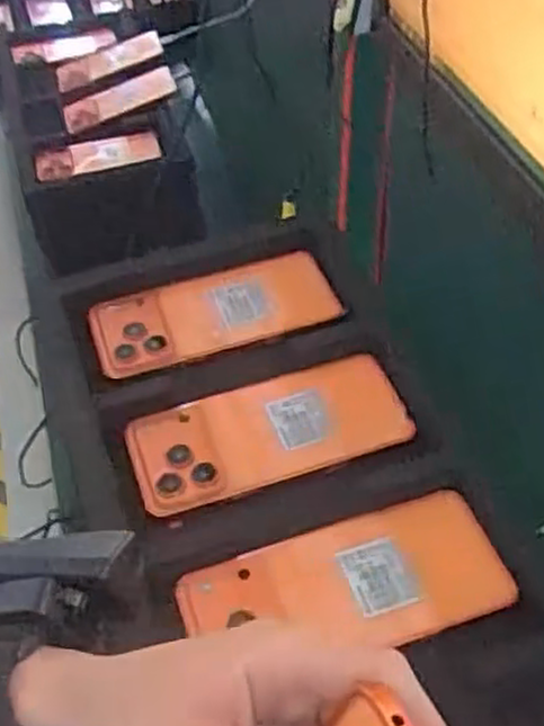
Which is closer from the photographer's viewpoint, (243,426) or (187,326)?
(243,426)

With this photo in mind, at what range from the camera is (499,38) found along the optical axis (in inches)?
19.94

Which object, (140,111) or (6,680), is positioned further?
(140,111)

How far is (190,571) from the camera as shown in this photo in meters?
0.434

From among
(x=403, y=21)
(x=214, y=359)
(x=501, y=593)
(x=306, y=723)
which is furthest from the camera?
(x=403, y=21)

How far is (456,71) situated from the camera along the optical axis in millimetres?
564

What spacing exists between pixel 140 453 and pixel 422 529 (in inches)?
6.62

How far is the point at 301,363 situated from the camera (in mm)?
539

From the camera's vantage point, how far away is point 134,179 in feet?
3.569

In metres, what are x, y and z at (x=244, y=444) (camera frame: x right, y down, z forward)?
(-0.016, 0.048, 0.494)

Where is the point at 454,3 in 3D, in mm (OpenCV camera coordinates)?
(115, -226, 553)

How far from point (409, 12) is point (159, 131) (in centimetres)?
59.7

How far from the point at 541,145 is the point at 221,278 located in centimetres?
22.2

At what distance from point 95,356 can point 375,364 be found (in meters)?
0.182

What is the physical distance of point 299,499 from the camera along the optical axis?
466 millimetres

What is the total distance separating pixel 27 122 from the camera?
4.046ft

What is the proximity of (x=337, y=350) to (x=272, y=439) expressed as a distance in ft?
0.261

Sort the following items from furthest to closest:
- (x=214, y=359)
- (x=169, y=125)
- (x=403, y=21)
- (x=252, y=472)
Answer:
(x=169, y=125)
(x=403, y=21)
(x=214, y=359)
(x=252, y=472)

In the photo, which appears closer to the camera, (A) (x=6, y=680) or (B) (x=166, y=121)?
(A) (x=6, y=680)

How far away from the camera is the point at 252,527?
0.457m

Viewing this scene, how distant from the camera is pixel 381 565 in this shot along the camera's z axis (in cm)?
43.2

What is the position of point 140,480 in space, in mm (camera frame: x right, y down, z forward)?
(-75, 67, 474)

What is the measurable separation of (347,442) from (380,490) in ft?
0.135
